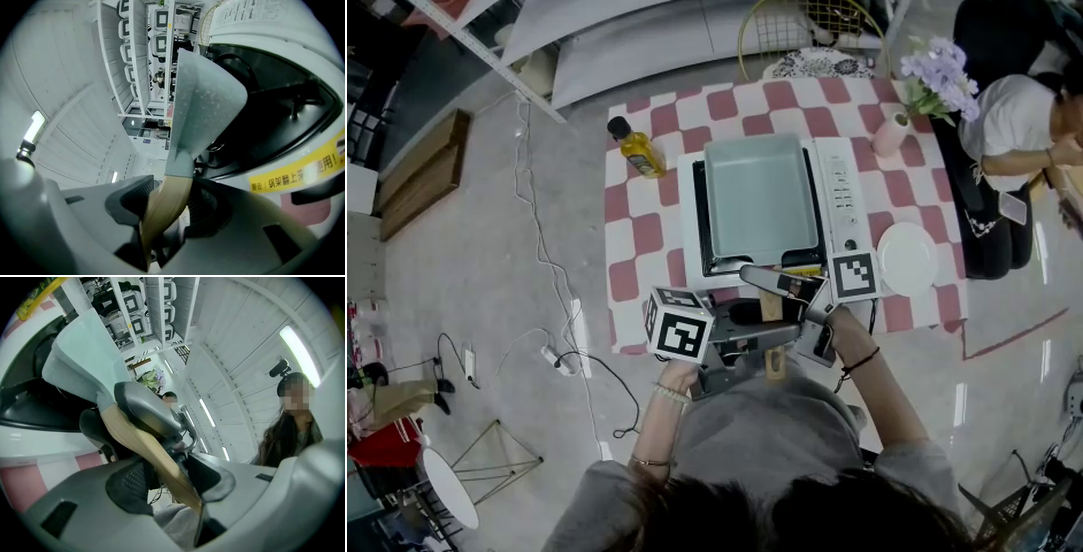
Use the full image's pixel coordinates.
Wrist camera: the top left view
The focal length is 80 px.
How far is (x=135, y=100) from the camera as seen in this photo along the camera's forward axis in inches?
70.07

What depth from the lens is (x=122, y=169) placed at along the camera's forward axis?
10.687 feet

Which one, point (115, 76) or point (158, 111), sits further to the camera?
point (158, 111)

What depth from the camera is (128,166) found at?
3747 mm

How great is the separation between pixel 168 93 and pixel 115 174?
2826 millimetres

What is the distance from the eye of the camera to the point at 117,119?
98.88 inches

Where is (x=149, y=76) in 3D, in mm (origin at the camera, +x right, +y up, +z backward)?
(-436, 1178, -1339)

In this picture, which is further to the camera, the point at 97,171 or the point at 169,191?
the point at 97,171

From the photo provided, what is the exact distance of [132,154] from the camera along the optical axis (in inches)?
164.78

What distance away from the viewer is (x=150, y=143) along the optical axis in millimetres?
4644

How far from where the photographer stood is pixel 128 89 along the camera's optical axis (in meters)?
1.444

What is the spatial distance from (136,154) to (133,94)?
3.581 m

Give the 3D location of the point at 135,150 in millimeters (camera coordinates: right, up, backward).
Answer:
(-1988, -717, -4235)

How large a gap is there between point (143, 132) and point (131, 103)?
139.22 inches

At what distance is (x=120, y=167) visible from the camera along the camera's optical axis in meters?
3.041

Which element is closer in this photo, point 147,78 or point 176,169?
point 176,169

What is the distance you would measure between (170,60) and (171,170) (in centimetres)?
120.4

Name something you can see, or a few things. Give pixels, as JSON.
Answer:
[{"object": "pan", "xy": [206, 102]}, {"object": "yellow label", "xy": [303, 167]}]
